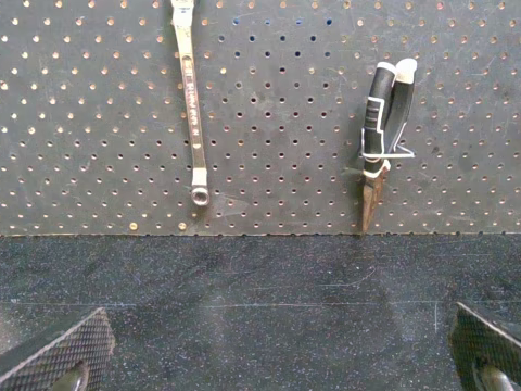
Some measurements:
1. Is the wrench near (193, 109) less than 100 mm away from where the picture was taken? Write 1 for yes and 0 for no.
0
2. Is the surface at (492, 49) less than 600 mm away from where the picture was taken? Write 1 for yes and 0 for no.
1
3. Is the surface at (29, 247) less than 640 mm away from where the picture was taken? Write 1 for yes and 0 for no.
1
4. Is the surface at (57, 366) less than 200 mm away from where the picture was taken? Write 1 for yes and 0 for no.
1
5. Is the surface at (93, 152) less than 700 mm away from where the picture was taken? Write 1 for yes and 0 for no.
1
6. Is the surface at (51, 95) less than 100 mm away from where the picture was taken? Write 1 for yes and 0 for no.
0
